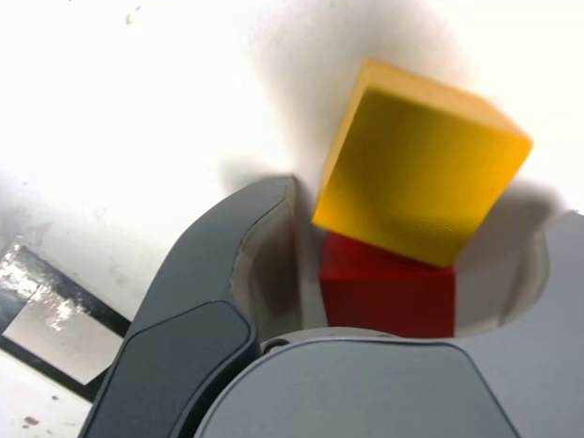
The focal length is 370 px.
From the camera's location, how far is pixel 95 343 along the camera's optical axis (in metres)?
0.22

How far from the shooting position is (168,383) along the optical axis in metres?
0.06

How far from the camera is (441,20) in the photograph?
105 millimetres

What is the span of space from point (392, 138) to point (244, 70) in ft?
0.20

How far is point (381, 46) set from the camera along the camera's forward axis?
0.11 m

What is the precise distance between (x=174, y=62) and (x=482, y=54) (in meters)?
0.10

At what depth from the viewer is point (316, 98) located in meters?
0.12

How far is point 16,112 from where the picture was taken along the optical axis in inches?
5.66

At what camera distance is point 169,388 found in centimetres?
6.1

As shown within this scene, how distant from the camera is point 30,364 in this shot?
245mm

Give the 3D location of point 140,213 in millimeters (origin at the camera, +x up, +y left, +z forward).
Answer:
(2, 66, 161)

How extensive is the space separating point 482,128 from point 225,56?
8.2 cm

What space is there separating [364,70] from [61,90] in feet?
0.36

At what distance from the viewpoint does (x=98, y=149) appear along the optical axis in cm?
14.7

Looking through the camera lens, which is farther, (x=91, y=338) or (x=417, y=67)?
(x=91, y=338)

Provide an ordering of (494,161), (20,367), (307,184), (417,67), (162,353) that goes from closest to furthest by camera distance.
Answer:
(162,353) < (494,161) < (417,67) < (307,184) < (20,367)

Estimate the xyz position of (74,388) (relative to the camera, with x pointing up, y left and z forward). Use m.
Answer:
(-0.118, 0.151, 0.253)

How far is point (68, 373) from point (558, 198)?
0.29 metres

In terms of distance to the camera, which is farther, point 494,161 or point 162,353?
point 494,161

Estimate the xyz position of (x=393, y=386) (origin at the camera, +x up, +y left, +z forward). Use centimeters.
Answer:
(-2.4, -1.5, 5.3)

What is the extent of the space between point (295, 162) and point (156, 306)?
7.7 centimetres

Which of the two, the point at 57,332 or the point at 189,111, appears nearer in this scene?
the point at 189,111

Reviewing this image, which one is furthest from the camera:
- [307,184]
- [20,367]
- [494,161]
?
[20,367]
